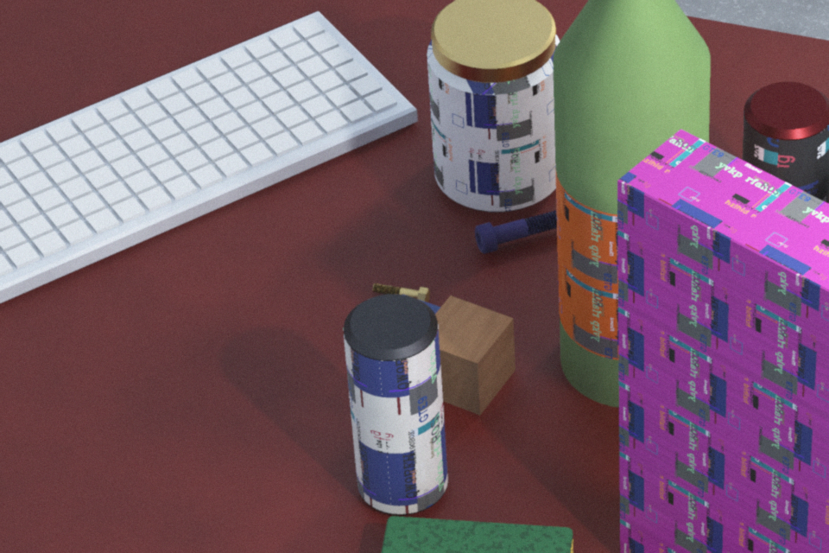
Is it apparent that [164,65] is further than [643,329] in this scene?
Yes

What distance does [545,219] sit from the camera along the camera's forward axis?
6.354 ft

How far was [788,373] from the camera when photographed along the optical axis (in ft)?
5.03

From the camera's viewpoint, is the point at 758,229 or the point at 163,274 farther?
the point at 163,274

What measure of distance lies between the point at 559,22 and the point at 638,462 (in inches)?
20.35

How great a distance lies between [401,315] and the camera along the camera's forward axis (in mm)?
1703

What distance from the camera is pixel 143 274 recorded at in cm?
193.8

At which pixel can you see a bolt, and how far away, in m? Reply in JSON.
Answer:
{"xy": [418, 294], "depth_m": 1.899}

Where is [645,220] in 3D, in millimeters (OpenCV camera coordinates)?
(117, -28, 1545)

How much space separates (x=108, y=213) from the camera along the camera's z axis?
1.96 metres

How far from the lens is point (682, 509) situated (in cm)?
166.6

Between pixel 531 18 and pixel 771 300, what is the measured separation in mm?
450

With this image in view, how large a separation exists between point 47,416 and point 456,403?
0.815 feet

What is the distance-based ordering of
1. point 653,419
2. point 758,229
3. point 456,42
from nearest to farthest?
point 758,229 < point 653,419 < point 456,42

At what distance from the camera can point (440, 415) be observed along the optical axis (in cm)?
173.9

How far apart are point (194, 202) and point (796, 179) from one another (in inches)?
15.63

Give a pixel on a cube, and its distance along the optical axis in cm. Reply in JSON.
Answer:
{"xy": [474, 353], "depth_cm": 180.7}

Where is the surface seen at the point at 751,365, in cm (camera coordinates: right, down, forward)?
(17.2, 4.5, 155.1)

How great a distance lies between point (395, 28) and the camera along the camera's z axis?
2111 mm
